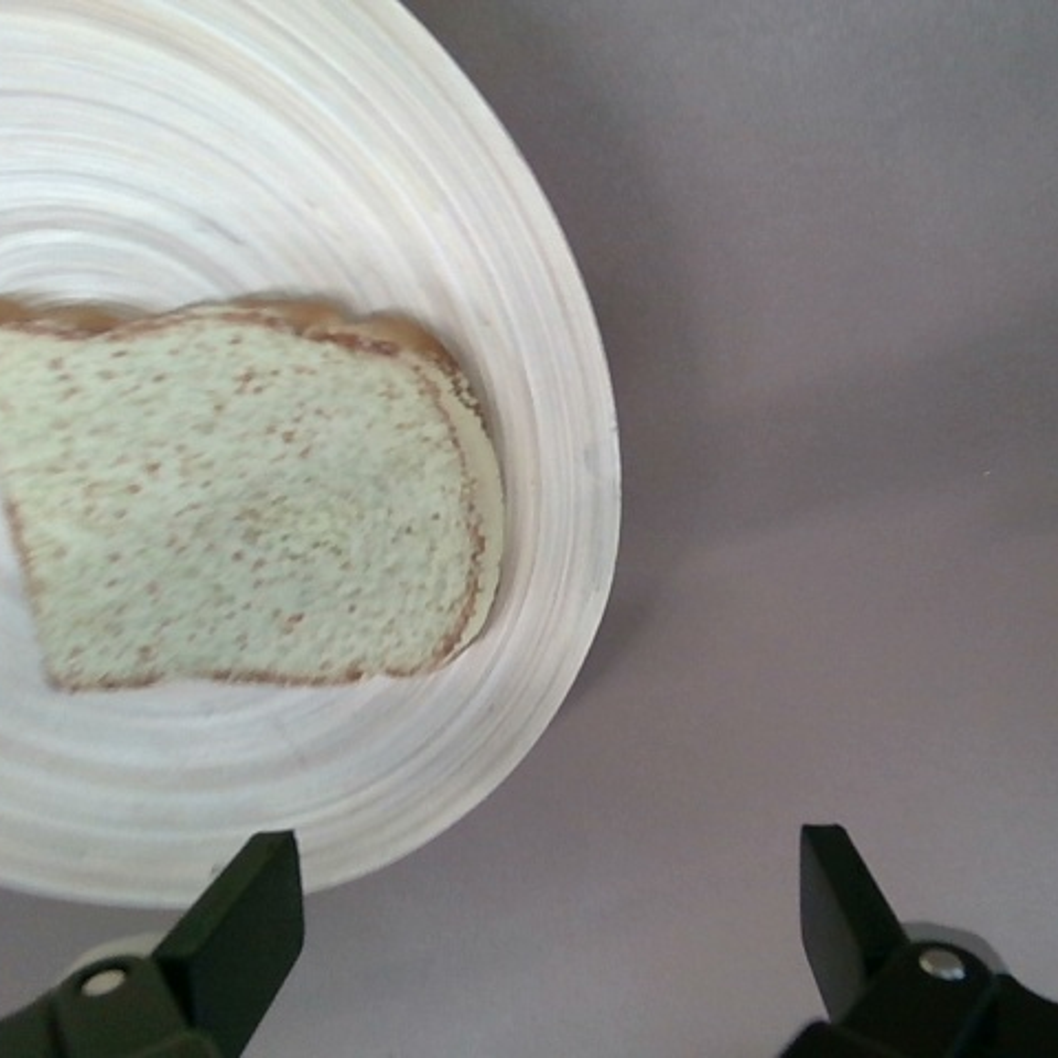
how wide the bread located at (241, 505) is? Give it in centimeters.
Approximately 14.2 cm.

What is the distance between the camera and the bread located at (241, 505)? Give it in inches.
About 9.4 in.

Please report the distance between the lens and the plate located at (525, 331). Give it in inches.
Close to 8.5 in.

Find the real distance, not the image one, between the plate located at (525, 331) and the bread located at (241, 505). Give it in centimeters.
9.6 cm

